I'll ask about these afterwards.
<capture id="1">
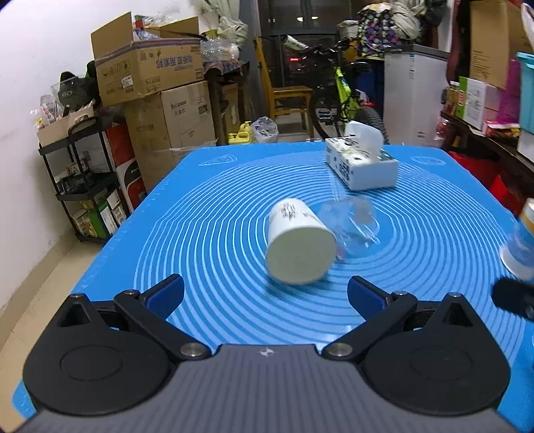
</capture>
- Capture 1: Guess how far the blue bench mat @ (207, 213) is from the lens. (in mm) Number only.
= 369
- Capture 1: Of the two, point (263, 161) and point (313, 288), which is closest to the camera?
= point (313, 288)
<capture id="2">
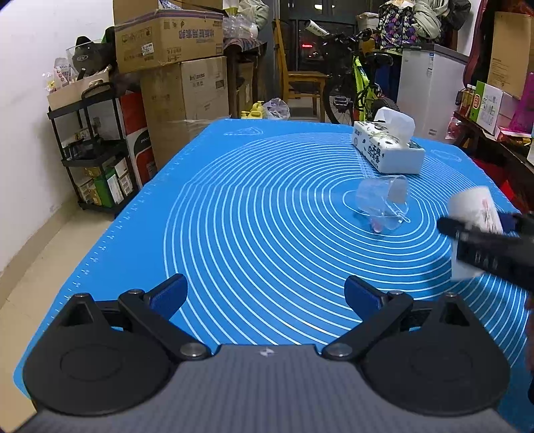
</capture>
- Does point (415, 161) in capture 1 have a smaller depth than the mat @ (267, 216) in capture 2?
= no
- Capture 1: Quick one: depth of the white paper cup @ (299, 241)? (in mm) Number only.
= 221
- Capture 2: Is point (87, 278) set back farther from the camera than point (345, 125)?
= no
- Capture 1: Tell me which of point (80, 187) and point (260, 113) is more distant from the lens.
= point (260, 113)
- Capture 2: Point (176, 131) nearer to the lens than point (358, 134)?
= no
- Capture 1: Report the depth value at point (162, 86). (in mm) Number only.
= 839
